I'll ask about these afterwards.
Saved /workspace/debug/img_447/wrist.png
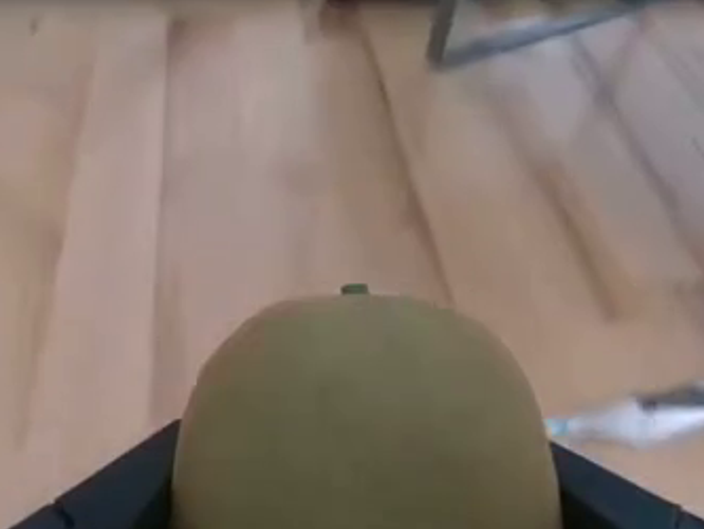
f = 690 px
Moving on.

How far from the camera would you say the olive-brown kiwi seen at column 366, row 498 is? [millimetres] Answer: ~73 mm.
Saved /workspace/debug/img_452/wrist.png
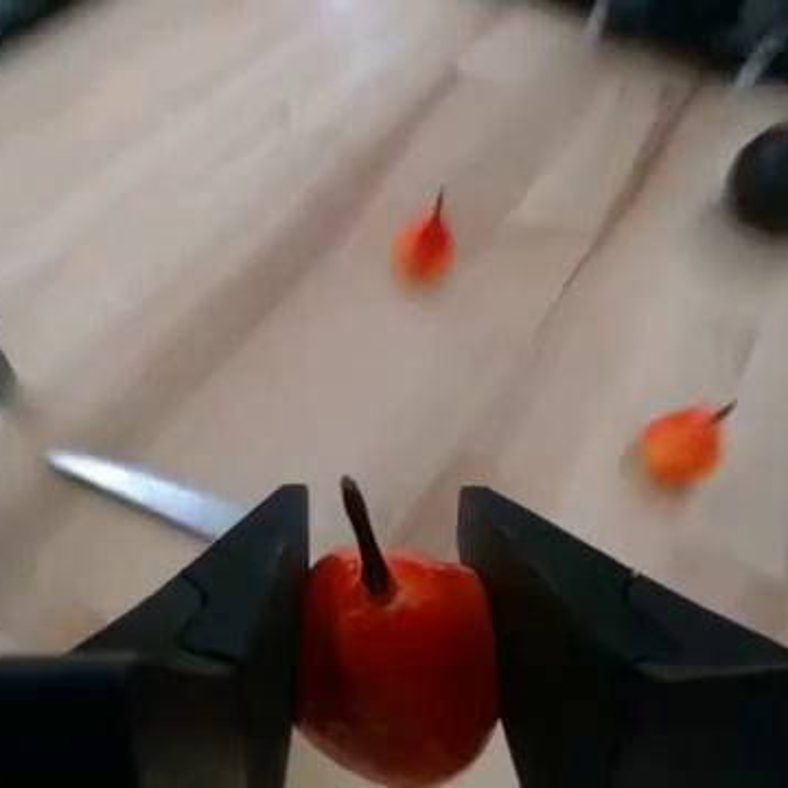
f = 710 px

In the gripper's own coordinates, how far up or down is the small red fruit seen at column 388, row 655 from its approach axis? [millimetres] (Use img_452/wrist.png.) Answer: Down: 3 mm.
